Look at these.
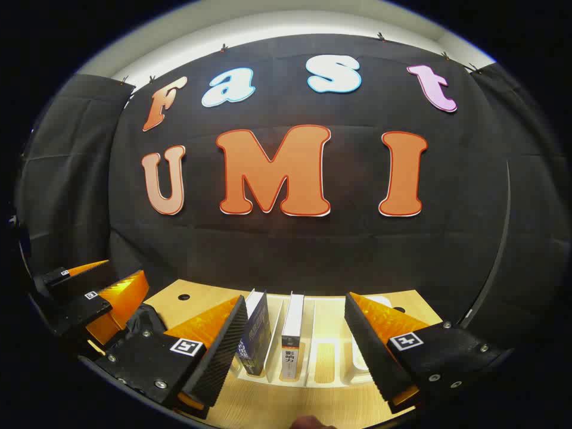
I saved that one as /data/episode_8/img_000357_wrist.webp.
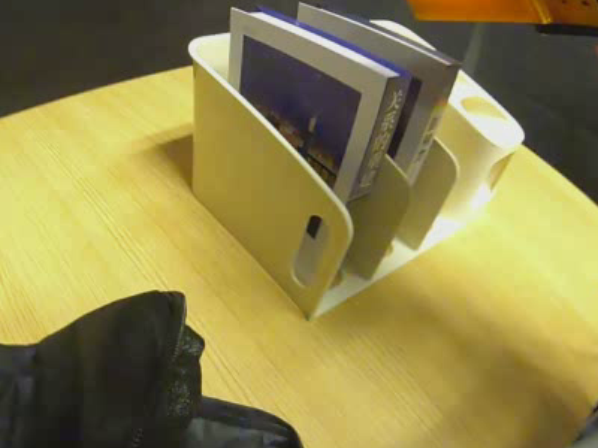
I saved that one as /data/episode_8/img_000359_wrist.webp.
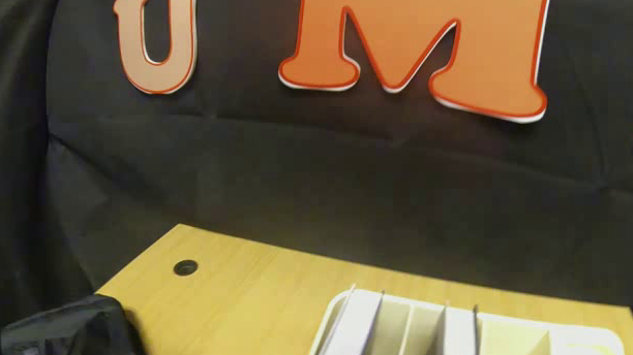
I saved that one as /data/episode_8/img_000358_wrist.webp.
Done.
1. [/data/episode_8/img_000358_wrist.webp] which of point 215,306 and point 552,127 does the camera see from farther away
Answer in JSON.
{"answer": "point 215,306"}
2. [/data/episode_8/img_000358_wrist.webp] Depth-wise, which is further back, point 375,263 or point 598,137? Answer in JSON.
{"answer": "point 375,263"}
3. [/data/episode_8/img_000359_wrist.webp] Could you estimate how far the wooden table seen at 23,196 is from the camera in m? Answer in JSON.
{"answer_m": 0.483}
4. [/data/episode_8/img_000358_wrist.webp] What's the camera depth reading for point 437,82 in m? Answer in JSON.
{"answer_m": 0.403}
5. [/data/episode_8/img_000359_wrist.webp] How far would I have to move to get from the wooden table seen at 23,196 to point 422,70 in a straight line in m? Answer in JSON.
{"answer_m": 0.454}
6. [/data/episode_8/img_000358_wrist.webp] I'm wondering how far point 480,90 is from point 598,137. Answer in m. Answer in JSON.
{"answer_m": 0.188}
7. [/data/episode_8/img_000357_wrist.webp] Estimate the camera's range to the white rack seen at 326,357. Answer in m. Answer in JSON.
{"answer_m": 0.363}
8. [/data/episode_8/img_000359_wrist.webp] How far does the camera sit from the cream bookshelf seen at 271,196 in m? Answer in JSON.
{"answer_m": 0.437}
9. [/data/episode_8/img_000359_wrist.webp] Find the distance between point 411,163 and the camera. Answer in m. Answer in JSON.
{"answer_m": 0.471}
